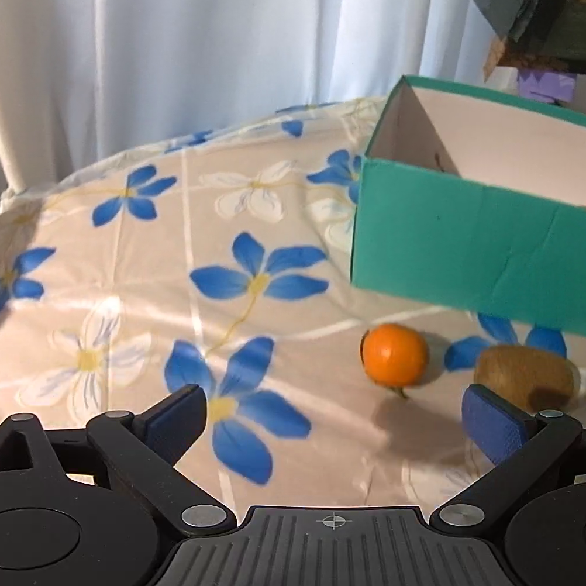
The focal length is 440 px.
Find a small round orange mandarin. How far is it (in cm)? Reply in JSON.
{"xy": [394, 352], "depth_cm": 25.2}
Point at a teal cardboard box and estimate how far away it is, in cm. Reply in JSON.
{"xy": [501, 204], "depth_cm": 25.1}
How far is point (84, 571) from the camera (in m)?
0.043
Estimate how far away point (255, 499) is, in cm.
21.6
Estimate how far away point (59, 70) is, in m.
0.403
